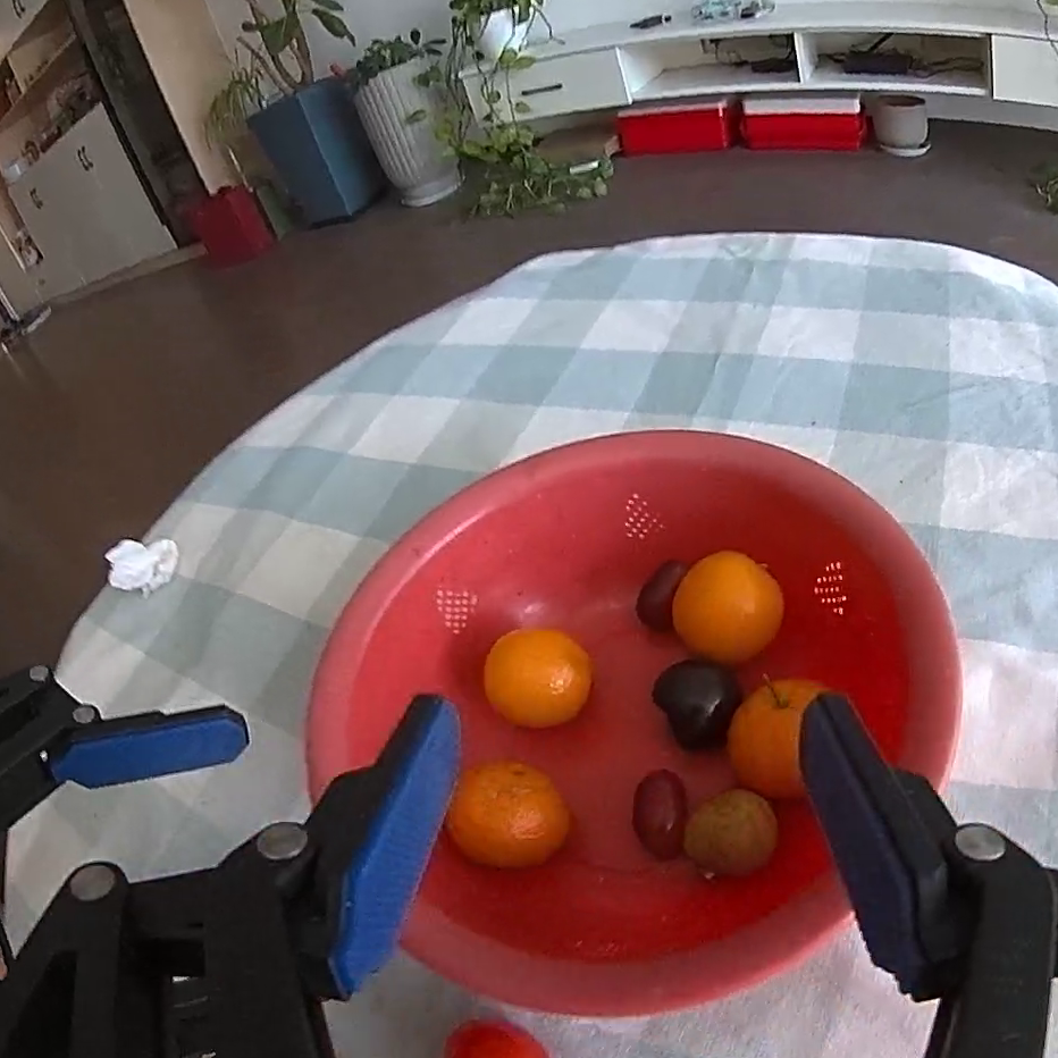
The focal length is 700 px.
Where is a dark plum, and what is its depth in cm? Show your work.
Pixel: (695, 702)
Opposite edges: (677, 743), (711, 663)
Size in the image = √((711 - 677)² + (743 - 663)²) = 87 px
Actual size ≈ 2.9 cm
Distance = focal length · actual size / size in the image = 700 · 2.9 / 87 = 23.3 cm
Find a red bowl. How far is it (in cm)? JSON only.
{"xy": [579, 469], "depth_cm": 26.5}
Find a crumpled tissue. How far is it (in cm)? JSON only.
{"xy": [142, 565], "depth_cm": 35.6}
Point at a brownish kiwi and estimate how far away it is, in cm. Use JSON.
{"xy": [729, 832], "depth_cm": 18.8}
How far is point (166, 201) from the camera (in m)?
2.520
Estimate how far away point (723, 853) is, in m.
0.186
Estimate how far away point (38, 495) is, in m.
1.640
